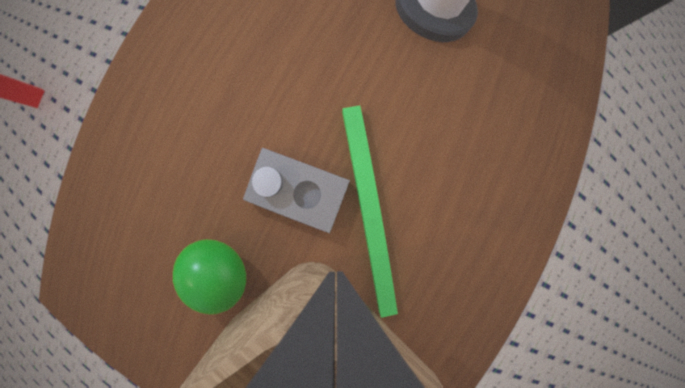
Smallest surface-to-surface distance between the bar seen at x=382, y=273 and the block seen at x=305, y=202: 0.6 centimeters
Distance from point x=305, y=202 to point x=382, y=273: 9.5 centimeters
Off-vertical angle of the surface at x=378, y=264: 90 deg
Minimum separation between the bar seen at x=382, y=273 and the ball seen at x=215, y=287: 11.2 centimeters
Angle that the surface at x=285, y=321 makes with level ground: 90 deg
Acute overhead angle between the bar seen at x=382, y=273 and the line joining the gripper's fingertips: 80 deg
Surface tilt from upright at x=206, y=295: 69 deg
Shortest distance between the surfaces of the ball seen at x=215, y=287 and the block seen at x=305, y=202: 4.2 centimeters
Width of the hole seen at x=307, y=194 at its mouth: 2.4 centimeters
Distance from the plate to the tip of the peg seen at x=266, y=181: 1.5 centimeters
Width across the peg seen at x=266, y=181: 2.4 centimeters
